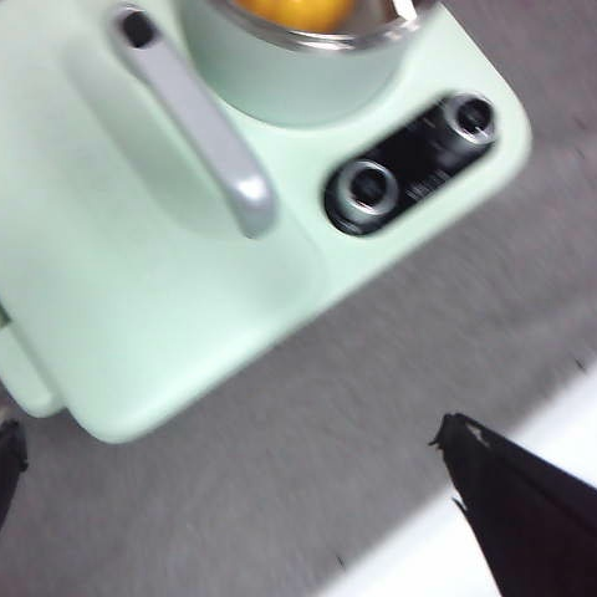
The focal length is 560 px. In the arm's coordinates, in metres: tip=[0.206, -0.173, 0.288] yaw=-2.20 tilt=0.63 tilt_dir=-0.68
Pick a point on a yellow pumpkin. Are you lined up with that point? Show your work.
Yellow pumpkin: pixel (310, 21)
Spot straight below the gripper: (224, 450)
Offset right in the image ≈ 0.043 m
Offset up in the image ≈ 0.217 m
Image right, in the arm's axes = (cos(yaw), sin(yaw)) = (cos(-2.20), sin(-2.20)) = (-0.589, -0.808)
Image up, in the arm's axes = (-sin(yaw), cos(yaw)) = (0.808, -0.589)
Move = offset right * image right + offset up * image up = 0.043 * (-0.589, -0.808) + 0.217 * (0.808, -0.589) = (0.150, -0.163) m
New position = tip + move = (0.206, -0.173) + (0.150, -0.163) = (0.356, -0.336) m
Distance to move = sqrt(0.150^2 + (-0.163)^2) = 0.222 m
Lined up (within 0.02 m)? 0.222 >= 0.02, so no
